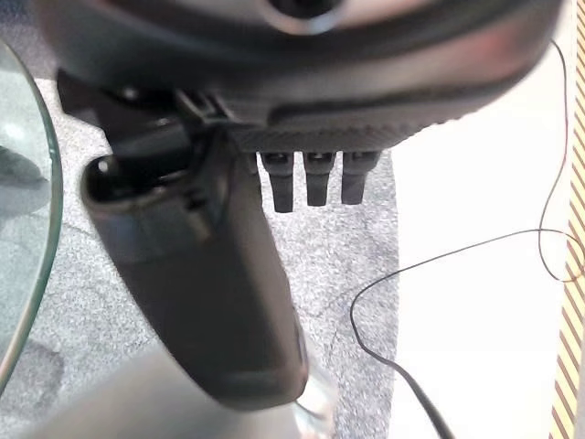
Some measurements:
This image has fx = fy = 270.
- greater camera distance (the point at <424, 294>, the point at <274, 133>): point at <424, 294>
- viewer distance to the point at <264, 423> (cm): 16
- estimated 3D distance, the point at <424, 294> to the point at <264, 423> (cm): 48
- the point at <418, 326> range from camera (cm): 53
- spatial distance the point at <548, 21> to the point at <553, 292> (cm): 78
